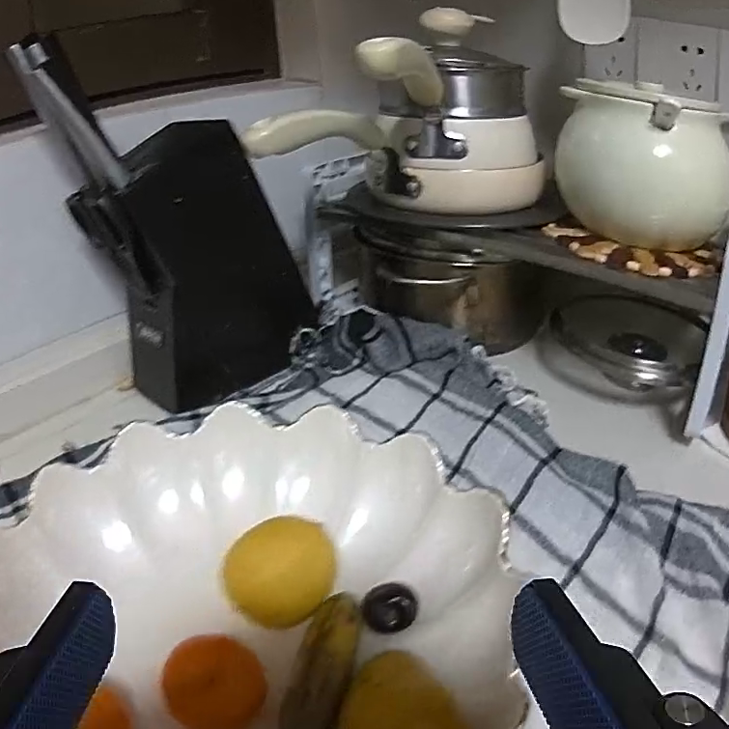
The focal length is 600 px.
To centre the white scalloped bowl seen at (130,514) by extending the frame, which side should I extend, right or left?
A. left
B. right

A

After rotating the image 180 degrees, does the yellow mango appear to the left of the yellow lemon?
A. no
B. yes

B

From the camera's view, does putting your hand on the right side of the yellow mango and pushing move the yellow mango toward the yellow lemon?
A. no
B. yes

B

